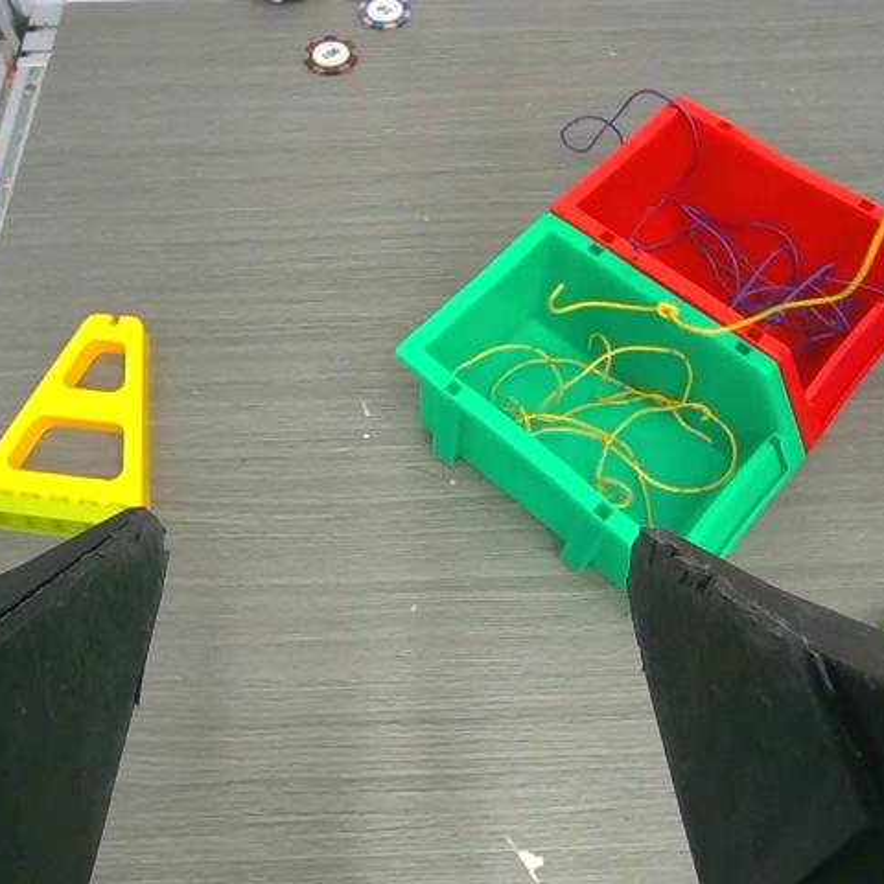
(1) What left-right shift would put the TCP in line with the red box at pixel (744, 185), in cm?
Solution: right by 19.6 cm
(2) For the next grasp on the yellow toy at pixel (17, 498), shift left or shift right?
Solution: left
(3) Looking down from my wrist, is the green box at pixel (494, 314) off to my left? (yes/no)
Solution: no
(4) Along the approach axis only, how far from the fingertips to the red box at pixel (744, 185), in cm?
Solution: 32.4 cm
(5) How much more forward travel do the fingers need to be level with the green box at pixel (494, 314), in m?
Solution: 0.244 m
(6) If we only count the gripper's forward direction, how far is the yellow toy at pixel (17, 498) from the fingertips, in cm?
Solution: 16.0 cm
